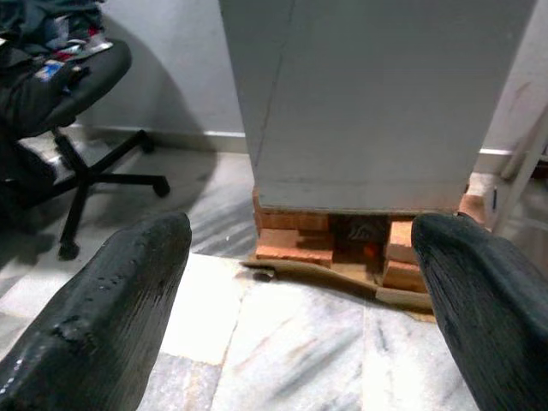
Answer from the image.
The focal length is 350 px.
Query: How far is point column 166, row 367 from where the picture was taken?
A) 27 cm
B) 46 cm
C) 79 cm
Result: C) 79 cm
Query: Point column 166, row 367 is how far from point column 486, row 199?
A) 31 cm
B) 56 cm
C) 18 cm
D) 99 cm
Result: D) 99 cm
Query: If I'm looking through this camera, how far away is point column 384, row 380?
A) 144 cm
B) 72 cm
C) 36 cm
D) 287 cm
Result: B) 72 cm
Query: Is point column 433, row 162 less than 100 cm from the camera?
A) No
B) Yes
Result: B) Yes
